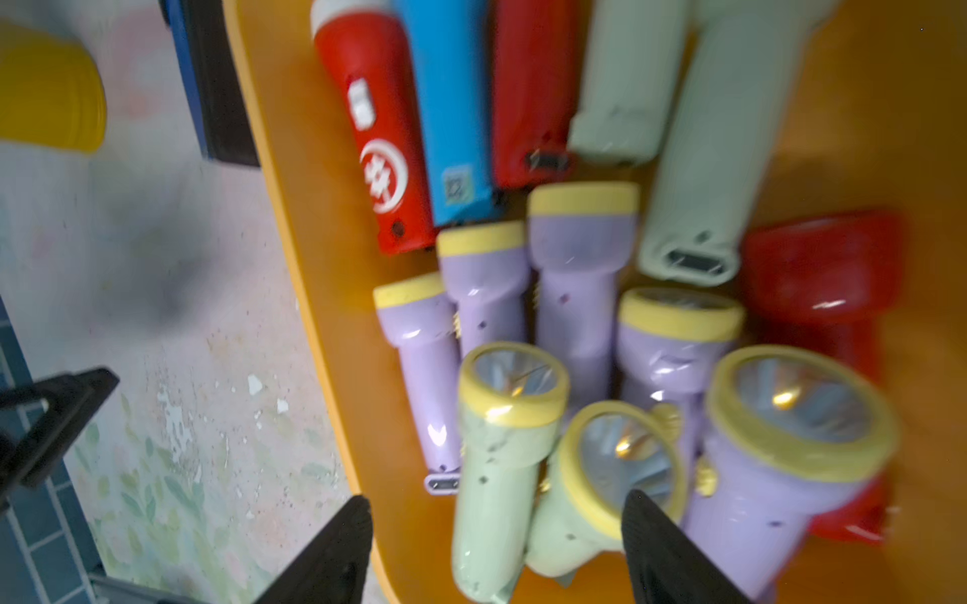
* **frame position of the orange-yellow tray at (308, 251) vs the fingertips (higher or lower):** higher
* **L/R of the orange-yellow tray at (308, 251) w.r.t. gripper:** left
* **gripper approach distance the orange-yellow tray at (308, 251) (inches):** 4
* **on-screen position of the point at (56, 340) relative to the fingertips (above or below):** above
